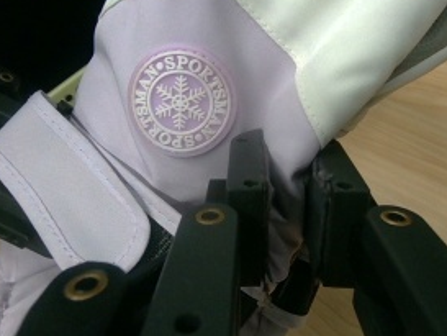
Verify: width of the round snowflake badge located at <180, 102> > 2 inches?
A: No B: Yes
A

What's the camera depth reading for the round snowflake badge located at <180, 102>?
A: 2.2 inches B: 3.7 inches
B

